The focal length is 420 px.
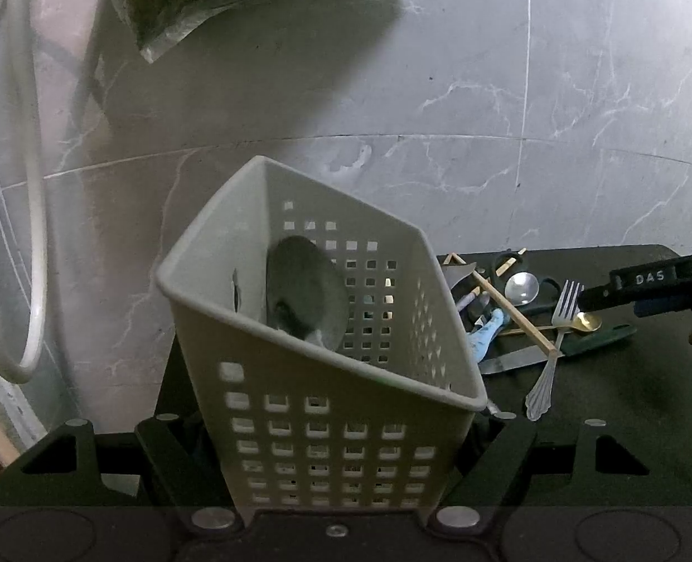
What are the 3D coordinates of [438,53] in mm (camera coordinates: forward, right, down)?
(371, 94, -230)

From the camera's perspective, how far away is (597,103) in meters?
0.416

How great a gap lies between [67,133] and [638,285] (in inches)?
21.15

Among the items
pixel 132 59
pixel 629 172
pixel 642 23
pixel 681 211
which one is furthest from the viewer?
pixel 681 211

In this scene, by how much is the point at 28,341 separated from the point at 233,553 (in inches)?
16.29

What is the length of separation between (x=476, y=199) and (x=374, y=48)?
20.4cm

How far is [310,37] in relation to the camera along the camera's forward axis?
348 millimetres

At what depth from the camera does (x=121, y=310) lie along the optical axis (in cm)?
45.6

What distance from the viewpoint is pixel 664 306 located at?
0.263 metres

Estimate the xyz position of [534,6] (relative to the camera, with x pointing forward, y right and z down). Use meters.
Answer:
(0.351, 0.206, -0.302)

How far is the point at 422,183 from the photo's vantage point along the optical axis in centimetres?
44.1

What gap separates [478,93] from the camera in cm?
39.8

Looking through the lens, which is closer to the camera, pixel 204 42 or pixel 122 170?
pixel 204 42

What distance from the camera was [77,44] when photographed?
0.301 metres

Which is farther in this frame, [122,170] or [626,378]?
[122,170]

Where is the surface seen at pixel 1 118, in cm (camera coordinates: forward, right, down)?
(31.3, -37.2, -18.3)

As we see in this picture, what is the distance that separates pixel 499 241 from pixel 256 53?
0.350 metres

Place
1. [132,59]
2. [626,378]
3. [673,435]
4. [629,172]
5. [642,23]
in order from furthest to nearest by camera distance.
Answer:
1. [629,172]
2. [642,23]
3. [132,59]
4. [626,378]
5. [673,435]

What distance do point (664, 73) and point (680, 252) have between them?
1.056 ft

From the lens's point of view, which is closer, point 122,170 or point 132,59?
point 132,59

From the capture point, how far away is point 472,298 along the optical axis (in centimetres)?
37.1

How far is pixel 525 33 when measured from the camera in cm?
36.7

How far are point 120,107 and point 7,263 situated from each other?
24.0cm
